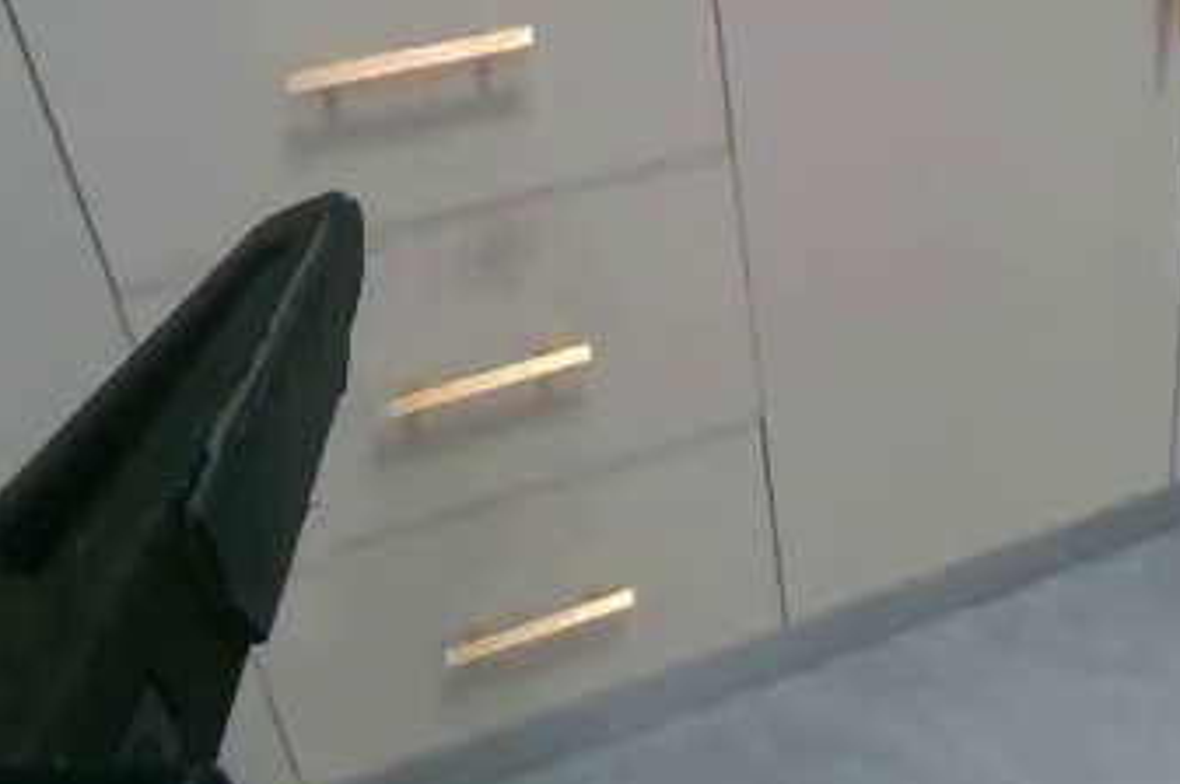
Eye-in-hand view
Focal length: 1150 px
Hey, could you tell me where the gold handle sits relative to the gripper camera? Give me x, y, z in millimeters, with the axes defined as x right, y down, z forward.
(-90, 282, 934)

